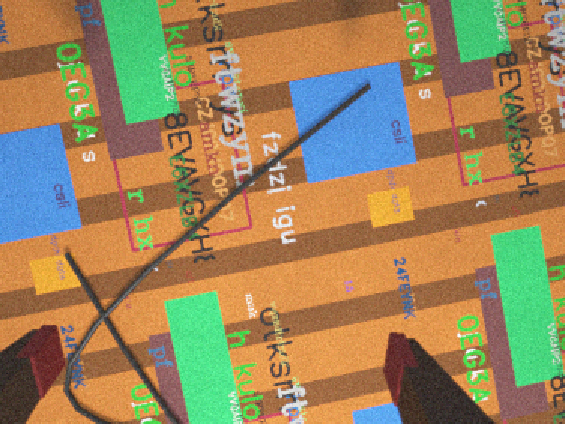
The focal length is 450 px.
Depth reading at the spot at [71, 214]? Use a full sentence. The depth of the spot at [71, 214] is 252 millimetres.
Tell me the distance between the spot at [429, 167] and the spot at [353, 77]. Use a full sentence. The distance from the spot at [429, 167] to the spot at [353, 77] is 68 millimetres.
Camera distance of the spot at [328, 27]? Use a full sentence. Seen from the camera, the spot at [328, 27] lies at a depth of 269 millimetres.
What's the depth of the spot at [295, 184] in this frame? Use a full sentence. The spot at [295, 184] lies at roughly 263 millimetres from the camera.
